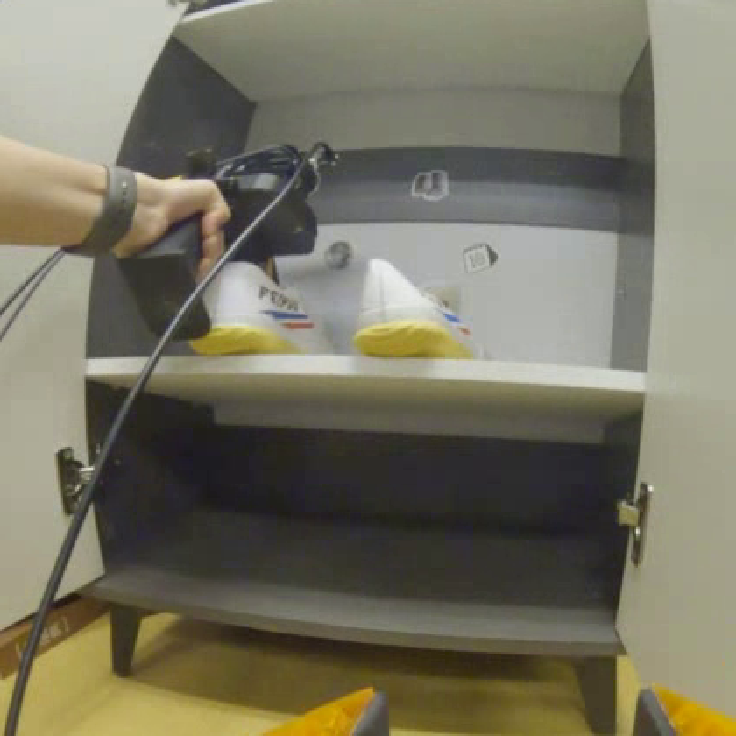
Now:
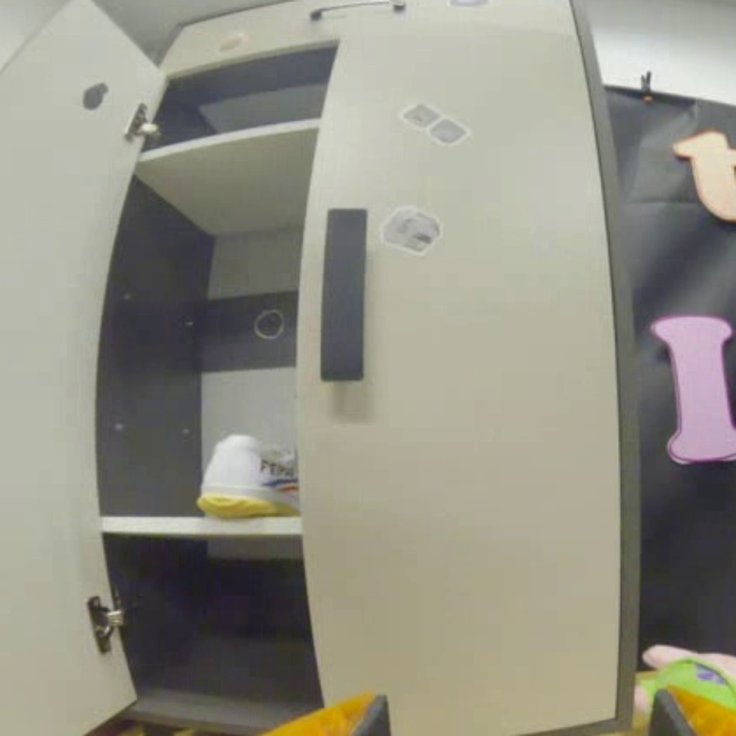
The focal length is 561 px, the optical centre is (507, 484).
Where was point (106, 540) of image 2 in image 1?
[89, 387]
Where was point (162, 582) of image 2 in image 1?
[153, 446]
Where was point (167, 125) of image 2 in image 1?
out of view
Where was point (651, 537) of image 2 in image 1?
hidden
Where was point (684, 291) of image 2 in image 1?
out of view
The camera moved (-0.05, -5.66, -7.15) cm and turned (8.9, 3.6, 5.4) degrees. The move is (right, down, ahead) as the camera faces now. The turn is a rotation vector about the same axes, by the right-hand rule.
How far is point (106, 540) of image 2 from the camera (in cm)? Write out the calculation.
Match in image 1: (89, 387)
Lens distortion: too large to triangulate
Estimated depth ≈ 43.7 cm
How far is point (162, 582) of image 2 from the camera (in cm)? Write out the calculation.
Match in image 1: (153, 446)
Lens distortion: too large to triangulate
Estimated depth ≈ 54.4 cm
